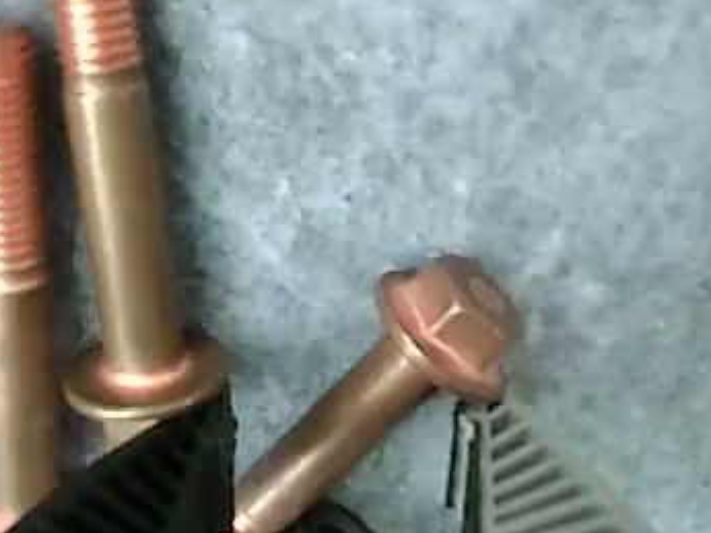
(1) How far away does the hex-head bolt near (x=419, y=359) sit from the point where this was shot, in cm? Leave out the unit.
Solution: 11.4
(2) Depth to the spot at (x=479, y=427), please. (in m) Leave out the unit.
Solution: 0.117
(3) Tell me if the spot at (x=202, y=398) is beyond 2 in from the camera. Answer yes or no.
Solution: yes
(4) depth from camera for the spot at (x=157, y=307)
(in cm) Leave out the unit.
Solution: 11.1
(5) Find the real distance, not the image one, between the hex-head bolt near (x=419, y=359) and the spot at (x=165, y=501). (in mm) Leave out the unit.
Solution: 35
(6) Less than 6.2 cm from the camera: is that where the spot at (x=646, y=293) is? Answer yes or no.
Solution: no
